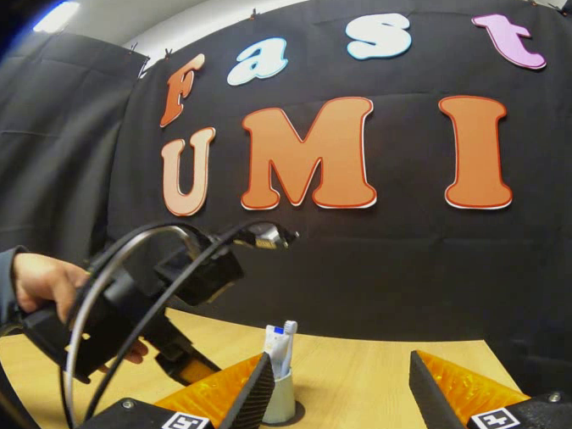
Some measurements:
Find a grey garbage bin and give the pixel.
no grey garbage bin in view
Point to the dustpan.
not in this picture
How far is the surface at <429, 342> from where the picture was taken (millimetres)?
about 485 mm
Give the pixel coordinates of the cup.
<280, 396>
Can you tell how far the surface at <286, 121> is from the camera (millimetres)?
about 661 mm
